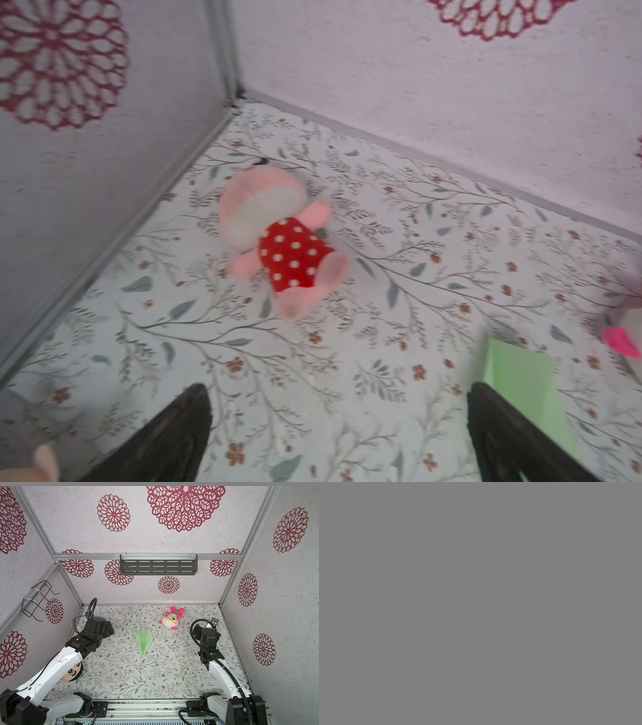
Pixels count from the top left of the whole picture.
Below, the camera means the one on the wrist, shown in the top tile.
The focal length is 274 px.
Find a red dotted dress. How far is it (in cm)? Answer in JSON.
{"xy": [278, 237], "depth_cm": 30.3}
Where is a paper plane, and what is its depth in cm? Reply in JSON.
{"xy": [521, 378], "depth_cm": 32.4}
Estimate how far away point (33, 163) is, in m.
0.292
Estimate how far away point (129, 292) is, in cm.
32.0
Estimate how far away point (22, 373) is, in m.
0.271
